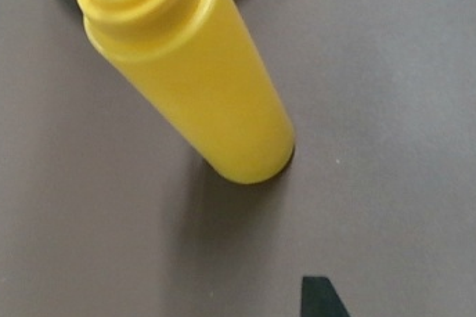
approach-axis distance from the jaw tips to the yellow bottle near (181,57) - 1.4 cm
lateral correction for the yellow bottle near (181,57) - right by 1.0 cm
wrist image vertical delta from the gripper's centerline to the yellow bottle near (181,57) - up by 7.0 cm
